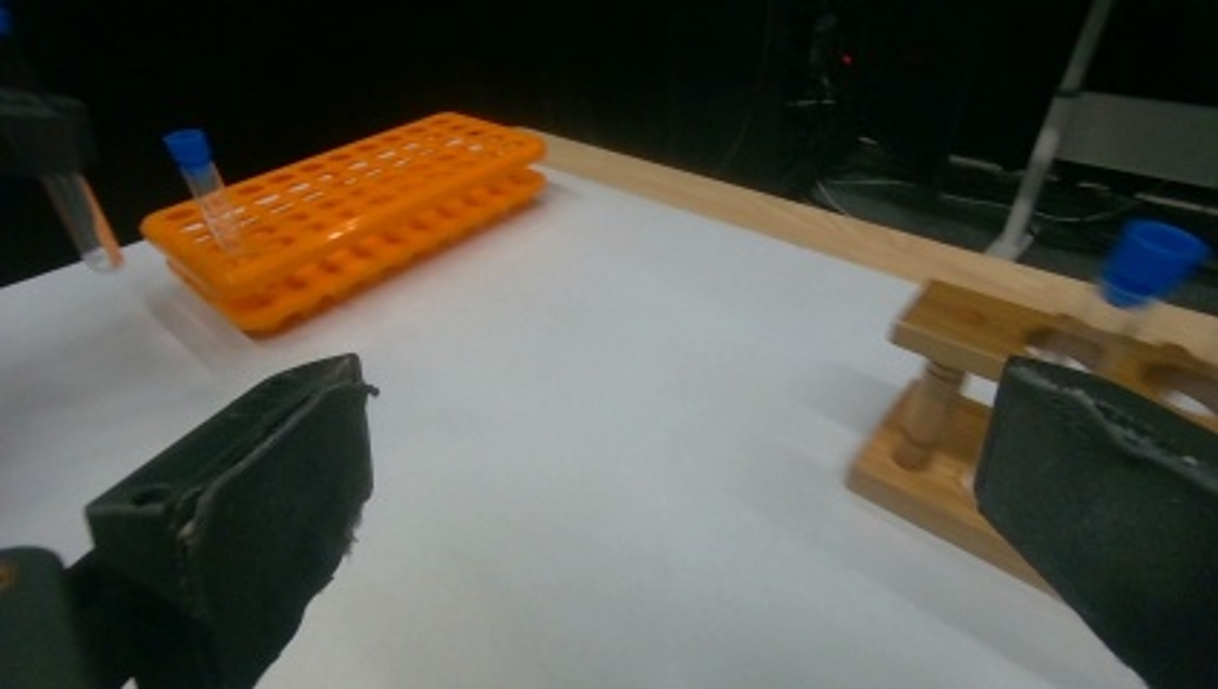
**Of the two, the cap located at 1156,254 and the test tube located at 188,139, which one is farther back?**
the test tube

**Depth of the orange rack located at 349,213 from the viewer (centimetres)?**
38.2 centimetres

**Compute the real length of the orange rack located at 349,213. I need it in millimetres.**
238 millimetres

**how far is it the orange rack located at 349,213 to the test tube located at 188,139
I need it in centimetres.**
9.6 centimetres

